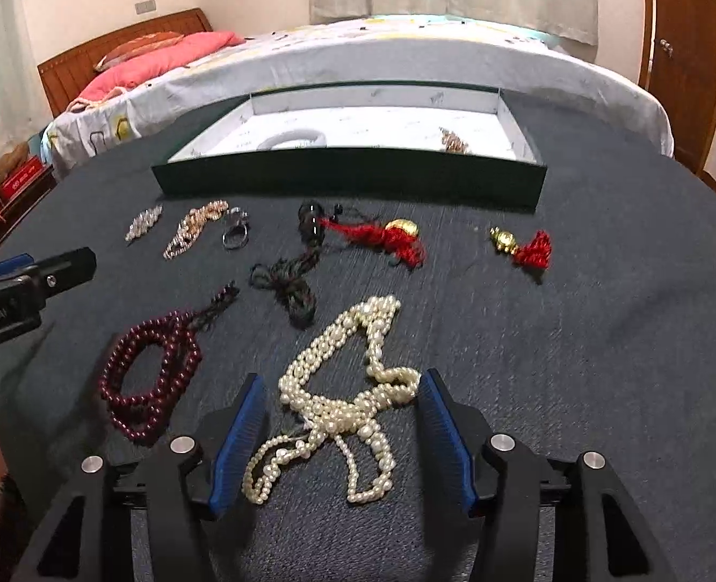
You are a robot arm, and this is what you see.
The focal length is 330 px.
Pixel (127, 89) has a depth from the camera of 818 millimetres.
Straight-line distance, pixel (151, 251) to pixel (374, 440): 209 millimetres.
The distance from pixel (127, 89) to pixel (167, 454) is 1356 millimetres.
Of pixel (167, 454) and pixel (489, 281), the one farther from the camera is pixel (489, 281).
